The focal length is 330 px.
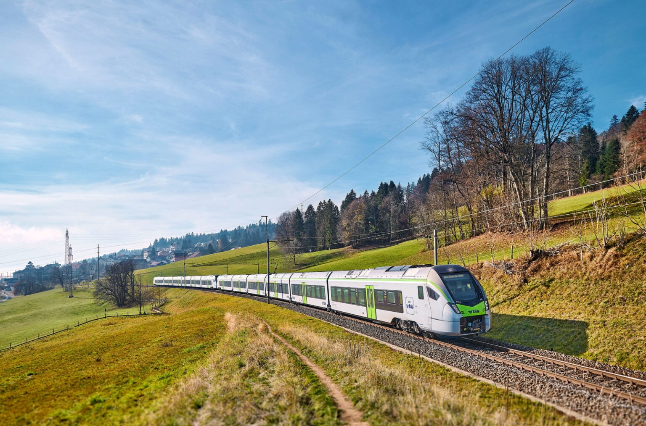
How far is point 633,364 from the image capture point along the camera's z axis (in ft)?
39.0

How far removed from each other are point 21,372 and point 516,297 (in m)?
28.7

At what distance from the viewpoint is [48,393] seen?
11.8 meters

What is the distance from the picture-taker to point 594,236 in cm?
2198

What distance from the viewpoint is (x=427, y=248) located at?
50875mm

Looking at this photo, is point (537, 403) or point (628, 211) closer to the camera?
point (537, 403)

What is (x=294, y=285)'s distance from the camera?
36.8 meters

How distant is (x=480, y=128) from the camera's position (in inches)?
1309

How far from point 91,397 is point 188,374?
9.99 feet

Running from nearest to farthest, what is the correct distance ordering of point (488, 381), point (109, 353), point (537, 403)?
1. point (537, 403)
2. point (488, 381)
3. point (109, 353)

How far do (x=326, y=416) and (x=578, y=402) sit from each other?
6581 mm

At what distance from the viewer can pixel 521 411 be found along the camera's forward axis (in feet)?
27.1

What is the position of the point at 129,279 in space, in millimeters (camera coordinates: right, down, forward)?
(-43504, 14974, 74312)

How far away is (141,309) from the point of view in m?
59.4

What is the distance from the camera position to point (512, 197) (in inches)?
1389

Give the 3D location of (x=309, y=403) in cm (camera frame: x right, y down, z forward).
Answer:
(-35, 504, 875)

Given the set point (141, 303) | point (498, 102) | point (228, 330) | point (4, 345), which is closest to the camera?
point (228, 330)

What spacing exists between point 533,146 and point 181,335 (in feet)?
110

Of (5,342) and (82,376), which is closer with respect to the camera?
(82,376)

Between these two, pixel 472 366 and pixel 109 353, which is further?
pixel 109 353

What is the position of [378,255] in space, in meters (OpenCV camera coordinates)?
(10.86, 8.38, 64.94)

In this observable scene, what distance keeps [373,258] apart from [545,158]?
3599 centimetres

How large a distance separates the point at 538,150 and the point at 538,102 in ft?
14.6
